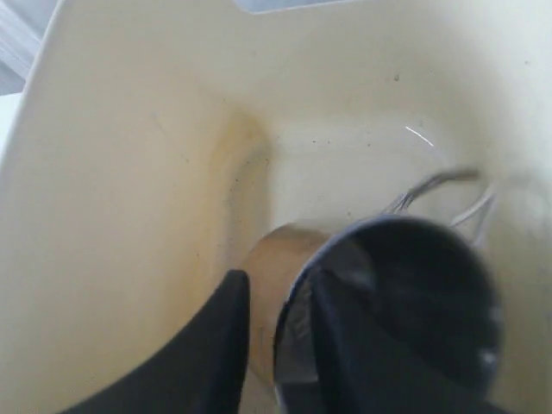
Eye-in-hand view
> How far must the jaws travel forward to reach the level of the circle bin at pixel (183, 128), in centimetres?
Close to 12.3 cm.
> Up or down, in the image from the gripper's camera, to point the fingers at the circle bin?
Go up.
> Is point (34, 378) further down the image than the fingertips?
Yes.
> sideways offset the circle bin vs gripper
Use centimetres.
I'd say 5.1 cm to the left.
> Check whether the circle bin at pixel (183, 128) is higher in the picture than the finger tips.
Yes.
